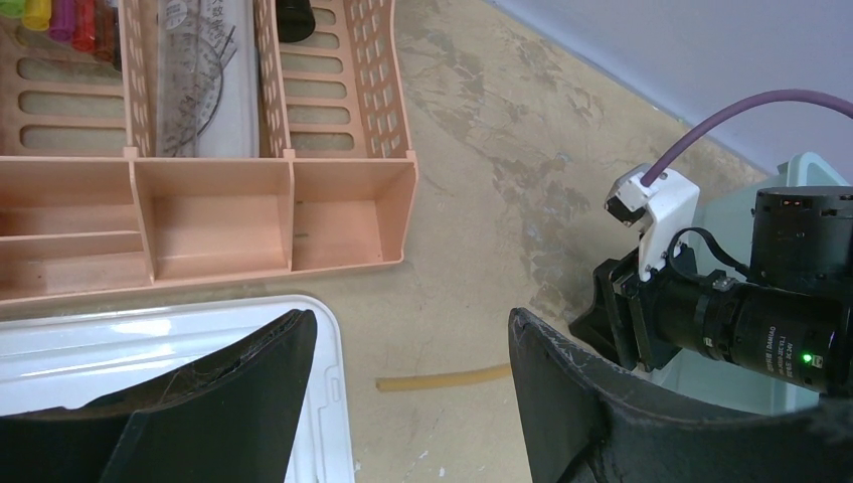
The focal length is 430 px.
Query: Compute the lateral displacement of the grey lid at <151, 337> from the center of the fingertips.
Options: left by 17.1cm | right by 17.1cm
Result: left by 17.1cm
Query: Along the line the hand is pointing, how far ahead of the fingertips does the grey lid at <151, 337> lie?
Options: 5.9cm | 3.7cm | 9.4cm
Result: 5.9cm
